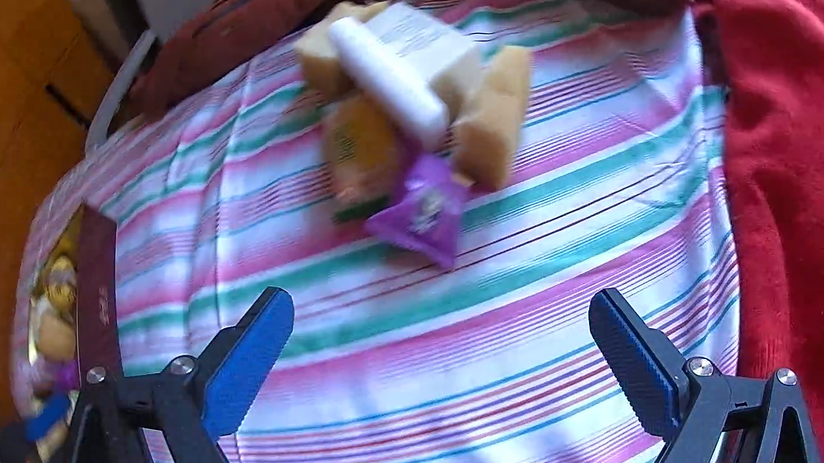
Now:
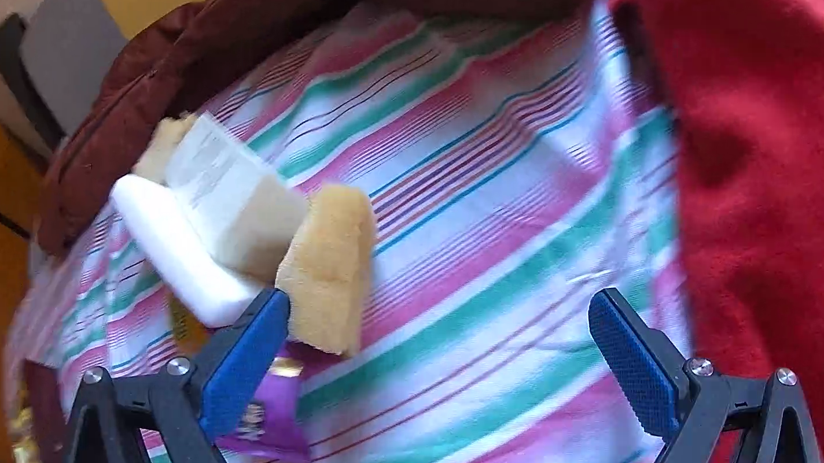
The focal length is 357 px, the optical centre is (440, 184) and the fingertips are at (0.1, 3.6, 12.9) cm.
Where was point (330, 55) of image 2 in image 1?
out of view
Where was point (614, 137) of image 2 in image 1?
[691, 91]
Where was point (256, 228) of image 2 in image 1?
[457, 80]
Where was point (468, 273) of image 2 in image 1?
[593, 148]
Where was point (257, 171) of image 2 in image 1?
[466, 43]
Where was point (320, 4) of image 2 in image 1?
out of view
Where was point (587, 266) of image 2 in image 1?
[669, 158]
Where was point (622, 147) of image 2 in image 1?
[695, 95]
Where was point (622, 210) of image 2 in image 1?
[693, 129]
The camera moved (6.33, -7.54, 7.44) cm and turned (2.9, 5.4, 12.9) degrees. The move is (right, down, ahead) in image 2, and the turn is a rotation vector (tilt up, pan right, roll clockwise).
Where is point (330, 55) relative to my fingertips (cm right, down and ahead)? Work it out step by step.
In image 1: out of view, so can't triangulate
Depth by eye ~ 25.4 cm
Right of the camera ~ -8.5 cm
Down from the camera ~ -10.1 cm
Offset = (right, down, depth) - fingertips = (-8.5, -10.1, 25.4) - (0.1, 3.6, 12.9) = (-8.6, -13.7, 12.5) cm
Between the fingers? no
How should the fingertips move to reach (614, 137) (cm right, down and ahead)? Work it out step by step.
In image 1: (691, 91)
Lens distortion: too large to triangulate
Depth by eye ~ 15.9 cm
Right of the camera ~ 8.5 cm
Down from the camera ~ -2.3 cm
Offset = (right, down, depth) - fingertips = (8.5, -2.3, 15.9) - (0.1, 3.6, 12.9) = (8.4, -5.9, 3.0) cm
Between the fingers? no
